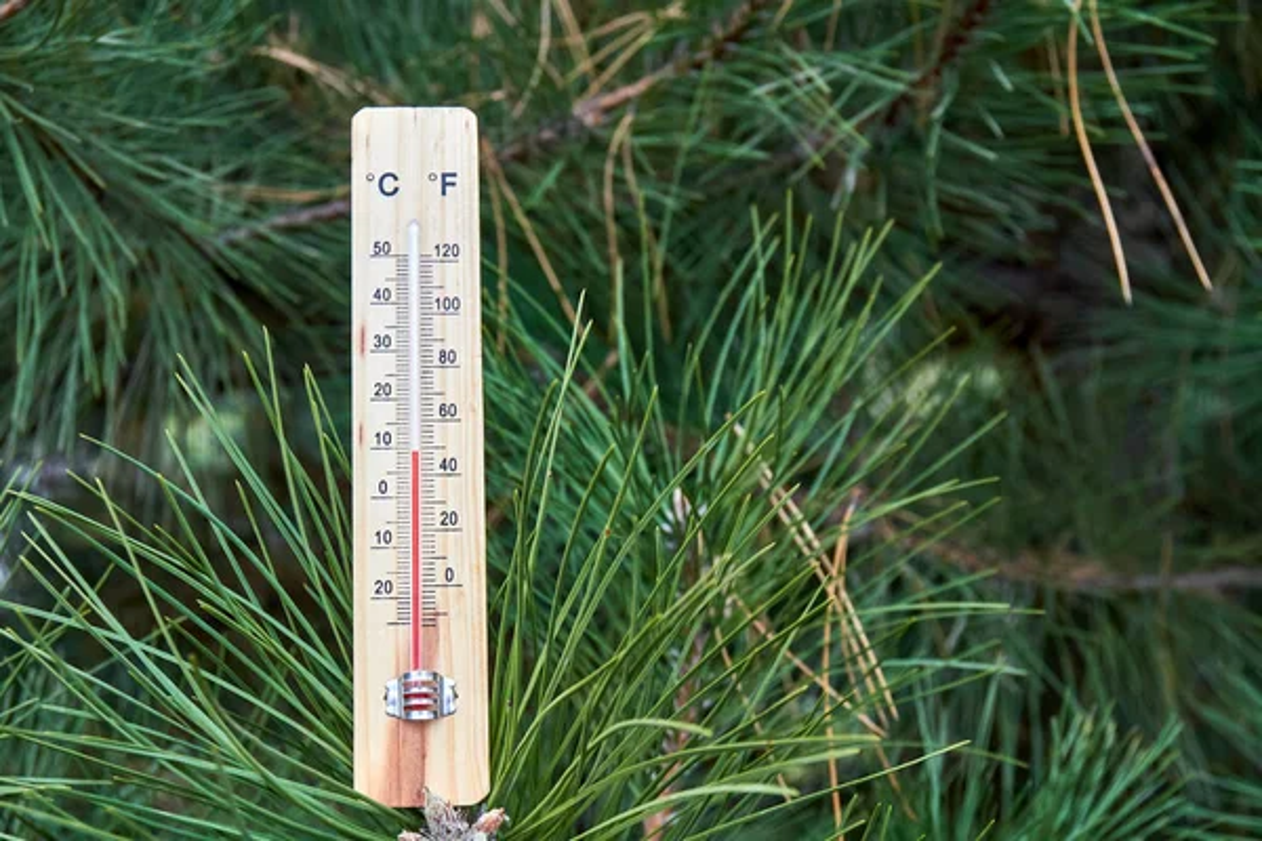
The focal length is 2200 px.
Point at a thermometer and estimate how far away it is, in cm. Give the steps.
Pixel: (415, 455)
Edge pixels: (415, 108), (421, 802)
Size in pixels = sqrt((421 - 415)^2 + (802 - 108)^2) = 694 px
Real size: about 19.8 cm
Distance from the camera = focal length * real size / size in pixels = 2200 * 19.8 / 694 = 62.8 cm
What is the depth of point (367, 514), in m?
0.626
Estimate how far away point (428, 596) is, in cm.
62.7
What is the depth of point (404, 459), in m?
0.627
